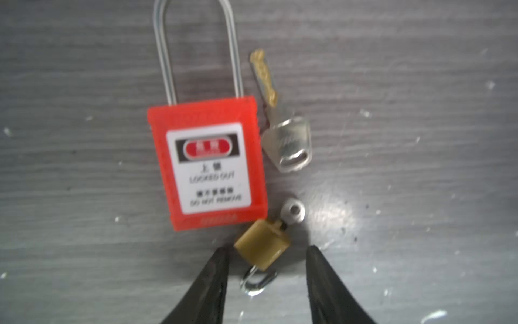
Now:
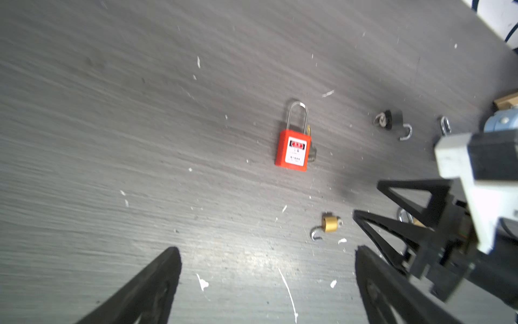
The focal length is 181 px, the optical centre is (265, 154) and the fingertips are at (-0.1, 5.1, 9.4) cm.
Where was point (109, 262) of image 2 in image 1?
out of view
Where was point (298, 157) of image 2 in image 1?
[225, 185]
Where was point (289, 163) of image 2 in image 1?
[198, 213]
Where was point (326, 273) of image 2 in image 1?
out of view
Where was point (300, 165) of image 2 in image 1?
[242, 206]
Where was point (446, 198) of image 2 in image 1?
out of view
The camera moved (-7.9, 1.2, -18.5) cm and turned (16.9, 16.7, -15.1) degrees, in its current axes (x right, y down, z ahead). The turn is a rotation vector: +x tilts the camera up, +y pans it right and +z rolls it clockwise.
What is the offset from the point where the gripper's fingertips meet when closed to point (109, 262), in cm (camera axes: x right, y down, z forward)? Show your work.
Same point in image 1: out of view, so can't triangulate
Estimated depth ≈ 18.7 cm
Right of the camera ≈ -16.2 cm
Down from the camera ≈ 10.4 cm
Offset = (right, down, depth) - fingertips = (-16.2, 10.4, 18.7) - (-0.1, 5.1, 9.4) = (-16.1, 5.3, 9.3) cm
If I closed now, would that point be between the fingertips? no
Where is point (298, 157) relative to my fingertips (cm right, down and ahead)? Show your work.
Same point in image 1: (225, 185)
Lens distortion: small
With the camera's turn undone = (225, 185) rotated by (-16.9, -16.7, 15.1) degrees = (140, 230)
Disparity in x = 140 - 298 = -158 px
Pixels from centre = 140 - 265 = -125 px
Depth = (focal length × move right - pixels from centre × move ahead) / disparity = (181 × (-7.9) - (-125) × (-18.5)) / (-158) = (-1429.9 - 2312.5) / (-158) = -3742.4 / (-158) = 23.7 cm
Right of the camera ≈ 4.2 cm
Down from the camera ≈ 0.3 cm
Offset = (right, down, depth) - fingertips = (4.2, 0.3, 23.7) - (-0.1, 5.1, 9.4) = (4.3, -4.8, 14.3) cm
If I closed now, would that point be between the fingertips? no
